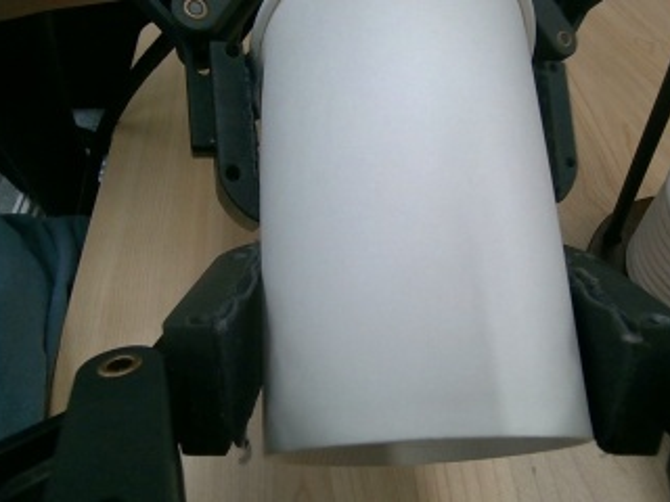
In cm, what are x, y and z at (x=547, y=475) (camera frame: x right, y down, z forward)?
(8.5, 9.0, 17.5)

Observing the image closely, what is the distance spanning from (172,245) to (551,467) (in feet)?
0.756

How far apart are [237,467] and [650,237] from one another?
20.4 cm

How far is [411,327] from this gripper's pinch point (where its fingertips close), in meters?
0.049

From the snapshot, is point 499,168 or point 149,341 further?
point 149,341

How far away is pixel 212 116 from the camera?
0.130 metres

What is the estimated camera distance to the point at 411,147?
67mm

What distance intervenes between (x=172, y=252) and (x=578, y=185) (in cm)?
24.3

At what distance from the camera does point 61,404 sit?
0.233m

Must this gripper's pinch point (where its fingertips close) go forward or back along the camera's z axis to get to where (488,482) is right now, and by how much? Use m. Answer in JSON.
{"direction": "forward", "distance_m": 0.066}

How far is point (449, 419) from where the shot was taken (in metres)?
0.060

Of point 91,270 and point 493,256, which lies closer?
point 493,256

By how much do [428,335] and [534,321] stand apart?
0.67 inches

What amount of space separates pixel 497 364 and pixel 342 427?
0.93 inches

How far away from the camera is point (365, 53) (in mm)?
71

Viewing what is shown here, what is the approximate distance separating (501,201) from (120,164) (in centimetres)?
32.8

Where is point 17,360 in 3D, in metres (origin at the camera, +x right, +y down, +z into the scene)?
(-0.150, 0.052, 0.225)

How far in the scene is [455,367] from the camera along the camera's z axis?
0.061m

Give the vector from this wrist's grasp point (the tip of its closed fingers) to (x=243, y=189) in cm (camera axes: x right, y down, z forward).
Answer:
(-4.2, -2.4, 1.8)

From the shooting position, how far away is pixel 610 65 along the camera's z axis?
12.32 inches

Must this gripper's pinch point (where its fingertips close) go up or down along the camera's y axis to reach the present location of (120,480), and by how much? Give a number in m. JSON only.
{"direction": "down", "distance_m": 0.017}

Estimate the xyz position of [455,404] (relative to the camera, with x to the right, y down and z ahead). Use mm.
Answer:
(16, 21, 60)

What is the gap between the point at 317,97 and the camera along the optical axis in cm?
7.3

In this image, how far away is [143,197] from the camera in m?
0.311

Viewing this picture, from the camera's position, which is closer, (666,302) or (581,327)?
(581,327)

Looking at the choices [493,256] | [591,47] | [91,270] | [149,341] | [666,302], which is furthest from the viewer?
[591,47]

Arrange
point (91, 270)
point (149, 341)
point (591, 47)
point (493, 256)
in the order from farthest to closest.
point (591, 47) > point (91, 270) > point (149, 341) > point (493, 256)
